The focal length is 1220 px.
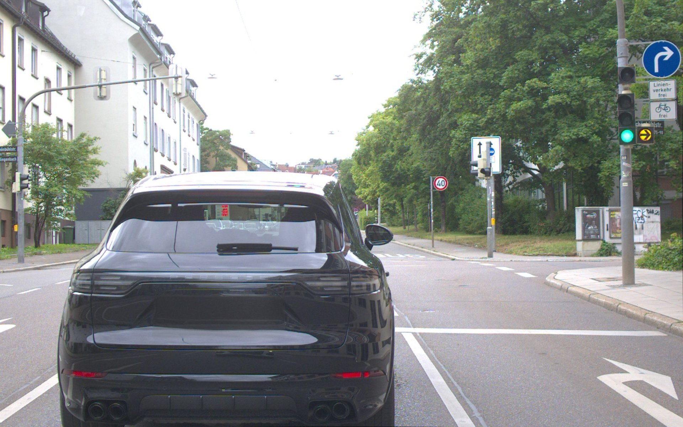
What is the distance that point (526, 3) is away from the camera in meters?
42.8

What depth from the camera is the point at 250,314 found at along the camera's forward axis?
643 cm

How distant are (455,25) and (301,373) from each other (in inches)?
1914

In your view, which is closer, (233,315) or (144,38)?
(233,315)

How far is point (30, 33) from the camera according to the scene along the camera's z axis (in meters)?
55.9

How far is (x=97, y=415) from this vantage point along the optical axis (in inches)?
270

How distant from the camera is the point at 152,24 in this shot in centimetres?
7446

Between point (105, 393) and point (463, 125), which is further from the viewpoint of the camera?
point (463, 125)

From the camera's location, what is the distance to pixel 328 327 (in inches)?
255

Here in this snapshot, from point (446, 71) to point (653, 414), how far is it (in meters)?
45.2

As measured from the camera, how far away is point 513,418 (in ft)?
27.9

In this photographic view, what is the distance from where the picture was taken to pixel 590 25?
4322 cm

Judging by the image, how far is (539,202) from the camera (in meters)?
61.6

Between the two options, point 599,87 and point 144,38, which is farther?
point 144,38

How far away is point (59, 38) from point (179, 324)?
55776 millimetres

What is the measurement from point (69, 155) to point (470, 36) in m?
18.0

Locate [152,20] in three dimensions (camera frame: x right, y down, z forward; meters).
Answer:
(-11.41, -11.46, 74.42)

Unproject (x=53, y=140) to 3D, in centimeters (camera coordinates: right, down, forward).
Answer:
(-1245, -298, 5305)

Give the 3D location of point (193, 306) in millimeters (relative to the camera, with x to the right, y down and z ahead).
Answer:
(-764, 507, 6387)

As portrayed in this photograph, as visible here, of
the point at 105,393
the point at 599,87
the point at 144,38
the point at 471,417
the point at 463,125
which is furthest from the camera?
the point at 144,38

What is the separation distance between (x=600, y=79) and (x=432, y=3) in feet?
53.5

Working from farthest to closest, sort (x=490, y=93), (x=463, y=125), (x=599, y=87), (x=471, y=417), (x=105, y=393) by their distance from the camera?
(x=463, y=125) > (x=490, y=93) > (x=599, y=87) > (x=471, y=417) > (x=105, y=393)

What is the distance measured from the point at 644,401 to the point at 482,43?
38.4 m
